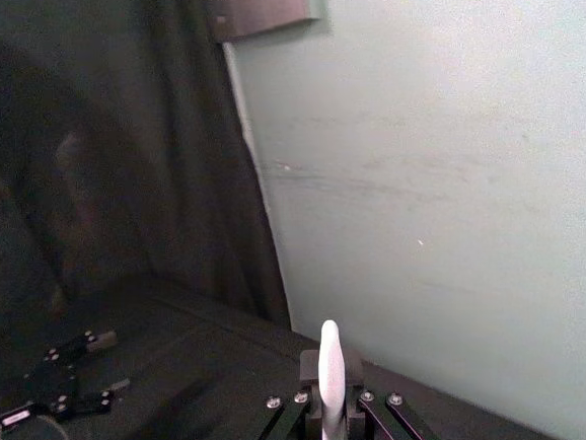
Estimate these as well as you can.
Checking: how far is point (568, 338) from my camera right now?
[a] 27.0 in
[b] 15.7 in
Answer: [a] 27.0 in
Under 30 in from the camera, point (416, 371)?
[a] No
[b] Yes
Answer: [a] No
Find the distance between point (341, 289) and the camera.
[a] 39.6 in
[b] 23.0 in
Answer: [a] 39.6 in
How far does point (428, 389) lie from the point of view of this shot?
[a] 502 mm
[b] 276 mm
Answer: [a] 502 mm
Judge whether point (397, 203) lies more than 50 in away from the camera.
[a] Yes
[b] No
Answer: [b] No
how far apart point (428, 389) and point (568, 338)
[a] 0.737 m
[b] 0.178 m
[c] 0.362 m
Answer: [c] 0.362 m
